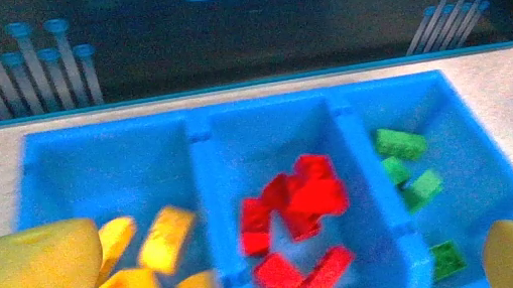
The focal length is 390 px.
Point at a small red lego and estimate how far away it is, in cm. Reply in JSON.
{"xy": [256, 214], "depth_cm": 42.2}
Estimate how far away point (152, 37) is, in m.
0.48
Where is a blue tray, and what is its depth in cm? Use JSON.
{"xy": [198, 159], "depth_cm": 35.9}
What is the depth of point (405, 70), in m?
0.64
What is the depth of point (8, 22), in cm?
40.6
